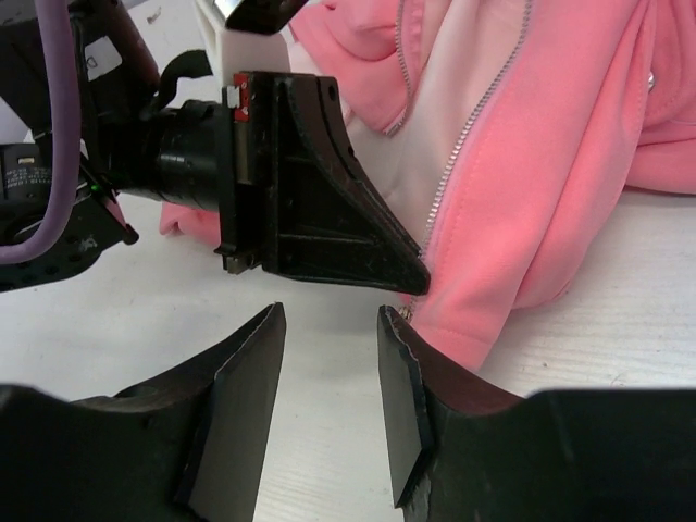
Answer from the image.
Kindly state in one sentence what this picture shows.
The picture shows black robotic grippers positioned near a pink zippered garment on a light-coloured surface.
Camera distance of pixel x=208, y=125? Measure in inches.
About 8.5 inches.
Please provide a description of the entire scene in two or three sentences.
A pink garment with a metal zipper lies on a pale, wood-grained surface. A black robotic arm with a tapered gripper reaches in from the left, close to the lower end of the zipper, and a purple cable runs along the left edge. Two dark gripper jaws rise from the bottom of the image.
camera to pixel x=361, y=382 distance pls
Measure in inches.
About 10.8 inches.
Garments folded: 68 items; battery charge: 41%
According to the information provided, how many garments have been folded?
68 items
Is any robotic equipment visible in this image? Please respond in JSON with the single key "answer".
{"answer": "yes"}
For this image, determine the depth of the jacket at x=522, y=143. Measure in inches.
About 7.8 inches.
